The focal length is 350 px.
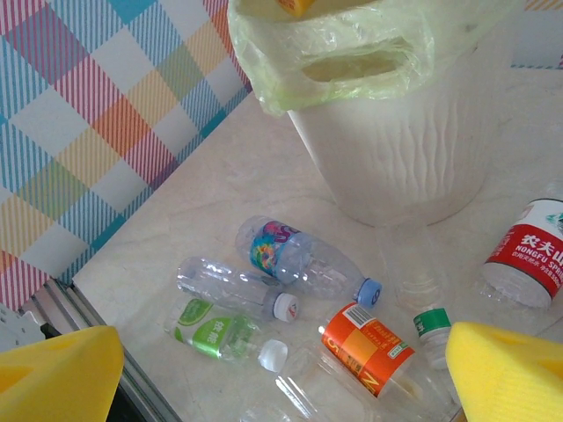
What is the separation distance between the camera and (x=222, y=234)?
573 millimetres

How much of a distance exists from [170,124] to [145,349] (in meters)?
0.477

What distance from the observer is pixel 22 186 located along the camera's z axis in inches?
23.33

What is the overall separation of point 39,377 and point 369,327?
0.318 m

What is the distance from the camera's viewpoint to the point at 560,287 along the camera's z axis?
345 mm

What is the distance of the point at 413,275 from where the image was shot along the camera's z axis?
412 mm

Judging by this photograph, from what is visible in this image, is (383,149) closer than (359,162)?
Yes

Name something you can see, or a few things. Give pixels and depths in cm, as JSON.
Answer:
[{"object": "thin liner bag", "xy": [334, 53], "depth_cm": 24.3}, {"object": "blue cap", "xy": [368, 293], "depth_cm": 37.7}]

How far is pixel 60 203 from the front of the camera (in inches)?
25.45

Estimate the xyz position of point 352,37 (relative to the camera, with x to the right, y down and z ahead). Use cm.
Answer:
(5.1, -11.8, 23.2)

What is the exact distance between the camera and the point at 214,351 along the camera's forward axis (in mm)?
394

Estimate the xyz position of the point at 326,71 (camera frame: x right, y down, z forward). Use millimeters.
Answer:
(38, -108, 265)

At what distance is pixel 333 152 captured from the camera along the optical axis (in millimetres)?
345

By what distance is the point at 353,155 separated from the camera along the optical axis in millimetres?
337

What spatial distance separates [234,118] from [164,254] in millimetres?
351

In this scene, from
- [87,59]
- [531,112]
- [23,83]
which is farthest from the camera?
[87,59]

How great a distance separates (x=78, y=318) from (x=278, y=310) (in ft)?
1.259
